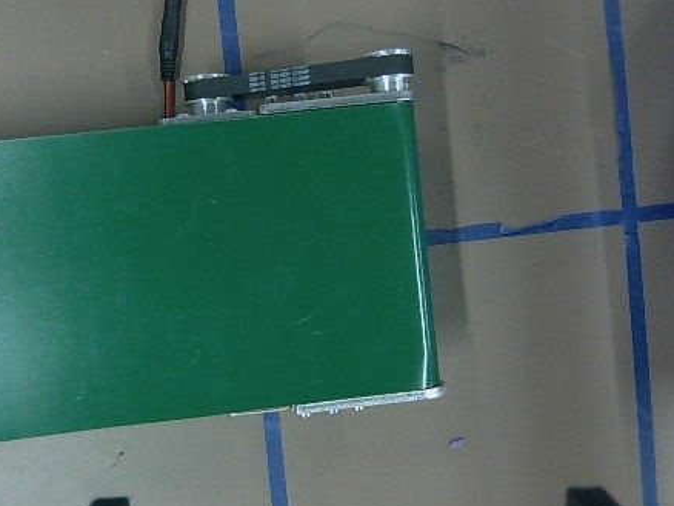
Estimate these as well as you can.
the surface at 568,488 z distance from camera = 46 cm
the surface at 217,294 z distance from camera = 36 cm
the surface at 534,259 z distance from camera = 45 cm
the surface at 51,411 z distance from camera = 35 cm
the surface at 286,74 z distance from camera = 37 cm
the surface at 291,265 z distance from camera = 36 cm
